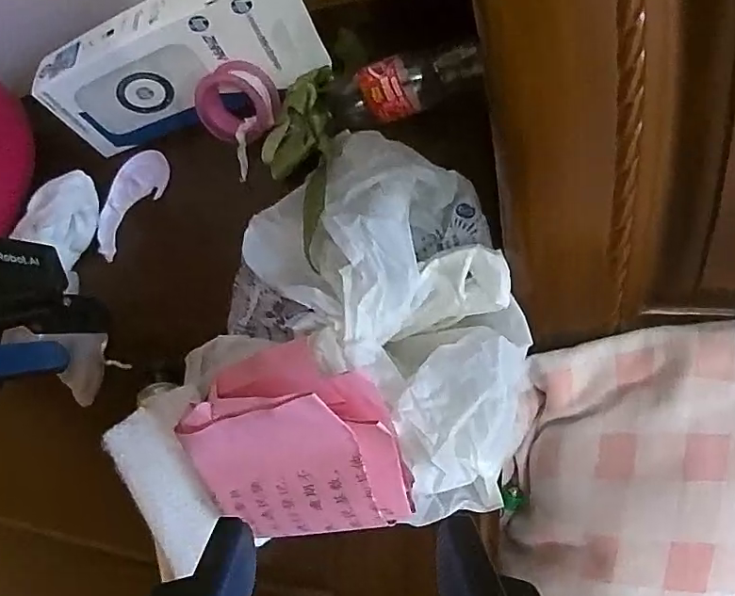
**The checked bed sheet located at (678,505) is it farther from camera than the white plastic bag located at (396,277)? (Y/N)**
N.

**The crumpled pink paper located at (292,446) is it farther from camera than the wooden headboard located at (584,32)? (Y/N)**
Y.

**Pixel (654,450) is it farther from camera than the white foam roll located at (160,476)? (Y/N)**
N.

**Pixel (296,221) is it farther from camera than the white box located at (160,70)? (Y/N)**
N.

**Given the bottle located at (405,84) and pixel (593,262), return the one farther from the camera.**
The bottle located at (405,84) is deeper.

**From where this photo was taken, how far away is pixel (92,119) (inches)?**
It's roughly 12 in from the lens.

